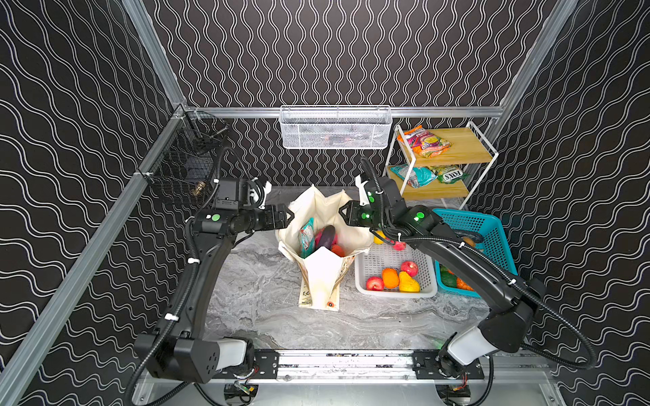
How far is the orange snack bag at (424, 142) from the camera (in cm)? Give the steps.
Edges: (405, 132), (443, 152)
Actual span ≈ 14.9 cm
Apparent span = √((443 − 405)² + (152 − 132)²) = 43 px
Focal length ≈ 250 px
Distance = focal length × actual span / apparent span = 250 × 14.9 / 43 = 86.6 cm
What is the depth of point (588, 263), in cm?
63.6
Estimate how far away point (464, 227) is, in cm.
103.4
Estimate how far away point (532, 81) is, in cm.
84.0
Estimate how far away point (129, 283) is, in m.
0.701
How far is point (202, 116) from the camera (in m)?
0.942
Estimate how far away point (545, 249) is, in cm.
76.0
